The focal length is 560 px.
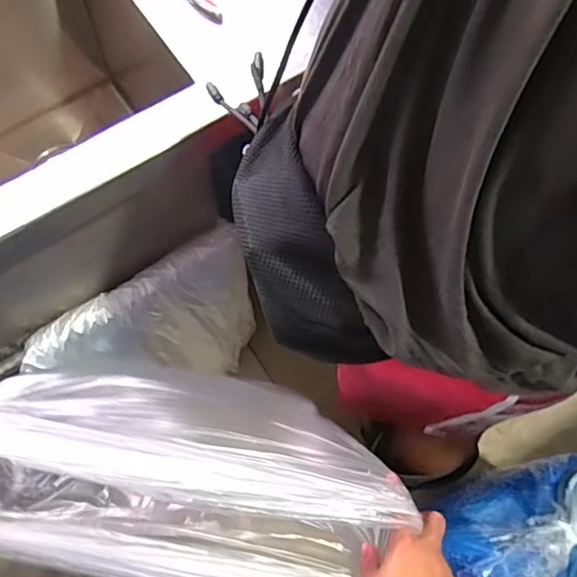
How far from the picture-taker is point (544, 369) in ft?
1.32

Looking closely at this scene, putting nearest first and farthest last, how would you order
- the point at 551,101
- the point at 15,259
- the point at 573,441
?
1. the point at 551,101
2. the point at 15,259
3. the point at 573,441

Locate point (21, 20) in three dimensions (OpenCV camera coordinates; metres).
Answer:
(-0.505, -0.504, 1.053)

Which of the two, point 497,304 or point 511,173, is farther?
point 497,304

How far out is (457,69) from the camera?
317mm

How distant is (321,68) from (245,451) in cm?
32.8

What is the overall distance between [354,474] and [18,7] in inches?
40.55

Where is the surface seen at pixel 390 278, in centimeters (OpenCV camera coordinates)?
(6.6, -0.5, 37.3)

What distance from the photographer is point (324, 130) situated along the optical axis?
42.7cm

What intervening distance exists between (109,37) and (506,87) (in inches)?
35.87

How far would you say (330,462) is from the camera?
534mm

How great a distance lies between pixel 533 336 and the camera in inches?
13.69

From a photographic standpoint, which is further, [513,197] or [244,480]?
[244,480]

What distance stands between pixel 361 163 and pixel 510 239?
0.347 ft

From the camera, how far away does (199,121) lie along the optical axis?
0.61 meters

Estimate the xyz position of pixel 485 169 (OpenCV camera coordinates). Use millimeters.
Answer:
(99, -60, 300)

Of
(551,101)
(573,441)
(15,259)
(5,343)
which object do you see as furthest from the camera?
(573,441)

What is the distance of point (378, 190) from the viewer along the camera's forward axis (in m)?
0.37

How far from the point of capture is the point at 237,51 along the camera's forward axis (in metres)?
0.67

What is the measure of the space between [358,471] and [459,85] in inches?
14.38

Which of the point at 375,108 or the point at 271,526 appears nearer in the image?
the point at 375,108

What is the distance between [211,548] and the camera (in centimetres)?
49.0

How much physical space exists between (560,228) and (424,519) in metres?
0.35
